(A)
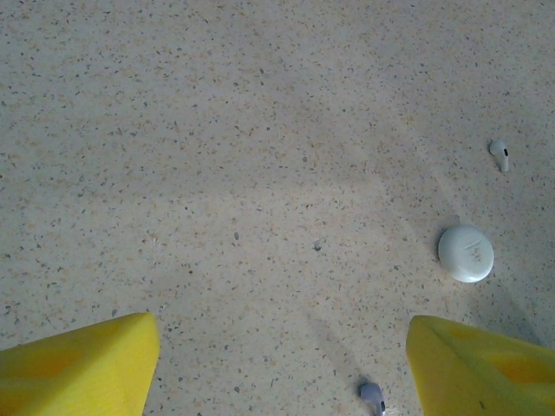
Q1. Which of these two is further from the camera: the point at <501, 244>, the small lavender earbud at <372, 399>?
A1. point at <501, 244>

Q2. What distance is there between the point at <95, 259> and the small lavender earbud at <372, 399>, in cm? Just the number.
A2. 21.8

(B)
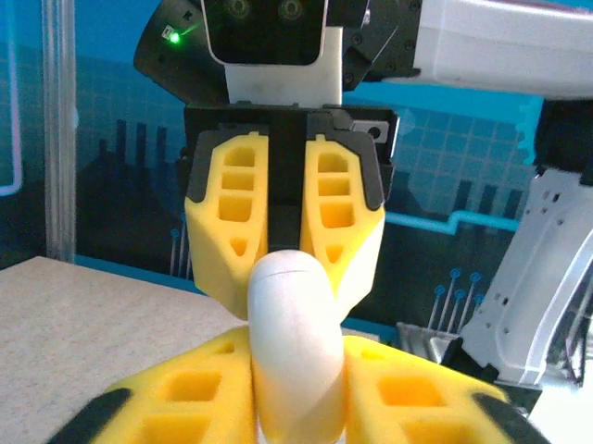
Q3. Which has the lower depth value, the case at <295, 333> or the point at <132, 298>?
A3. case at <295, 333>

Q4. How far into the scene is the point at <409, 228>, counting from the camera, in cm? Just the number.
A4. 65.9

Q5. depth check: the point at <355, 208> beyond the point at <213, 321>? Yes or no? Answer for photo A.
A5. Yes

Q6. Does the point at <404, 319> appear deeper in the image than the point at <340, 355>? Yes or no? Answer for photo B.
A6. Yes

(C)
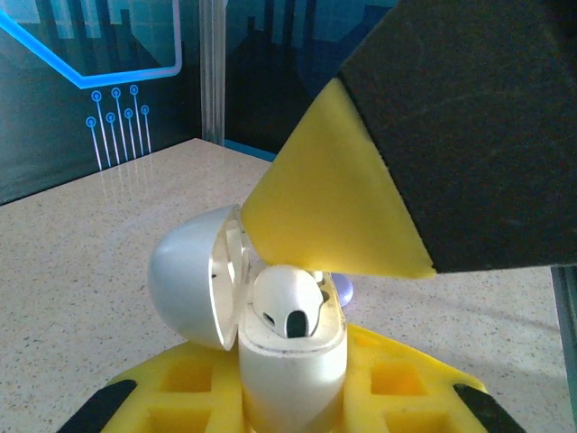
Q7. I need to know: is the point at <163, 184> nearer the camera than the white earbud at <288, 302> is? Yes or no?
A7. No

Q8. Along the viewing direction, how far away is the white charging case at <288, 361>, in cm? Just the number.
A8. 5.5

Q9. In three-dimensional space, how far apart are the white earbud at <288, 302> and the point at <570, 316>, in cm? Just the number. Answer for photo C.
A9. 53.2

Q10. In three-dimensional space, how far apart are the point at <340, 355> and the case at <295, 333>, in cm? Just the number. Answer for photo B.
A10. 1.1

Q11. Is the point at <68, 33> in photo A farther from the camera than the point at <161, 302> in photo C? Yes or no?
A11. Yes

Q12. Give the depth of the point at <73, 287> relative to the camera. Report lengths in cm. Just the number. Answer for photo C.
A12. 37.6

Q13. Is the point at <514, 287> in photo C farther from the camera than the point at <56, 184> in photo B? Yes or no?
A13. No

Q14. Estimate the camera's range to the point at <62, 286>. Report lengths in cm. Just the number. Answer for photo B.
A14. 64.3

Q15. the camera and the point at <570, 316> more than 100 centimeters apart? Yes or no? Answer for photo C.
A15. No

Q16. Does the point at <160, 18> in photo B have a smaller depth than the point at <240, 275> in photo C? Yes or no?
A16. No

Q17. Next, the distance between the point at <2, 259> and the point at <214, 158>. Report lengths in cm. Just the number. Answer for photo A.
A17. 15.1

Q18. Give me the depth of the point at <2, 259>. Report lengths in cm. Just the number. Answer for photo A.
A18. 20.8

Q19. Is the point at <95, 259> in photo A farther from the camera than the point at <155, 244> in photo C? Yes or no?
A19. No

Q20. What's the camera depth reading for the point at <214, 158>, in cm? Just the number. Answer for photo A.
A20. 25.9

